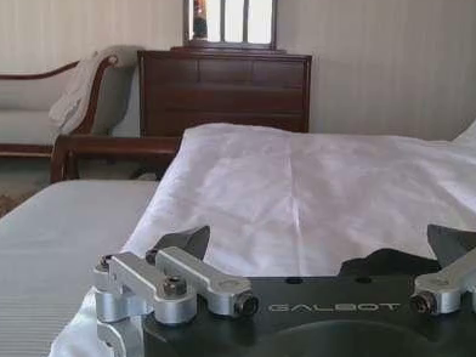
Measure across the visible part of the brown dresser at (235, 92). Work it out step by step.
Real span ≈ 112.2 cm
Edge pixels: (141, 92), (309, 92)
Apparent span = 309 - 141 = 168 px
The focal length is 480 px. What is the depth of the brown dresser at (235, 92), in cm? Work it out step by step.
Depth = focal length · real span / apparent span = 480 · 112.2 / 168 = 320.6 cm
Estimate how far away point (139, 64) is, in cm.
318.3
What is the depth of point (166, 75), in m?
3.17
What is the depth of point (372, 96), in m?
3.79
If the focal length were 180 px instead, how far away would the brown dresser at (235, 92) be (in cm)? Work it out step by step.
Depth = focal length · real span / apparent span = 180 · 112.2 / 168 = 120.2 cm
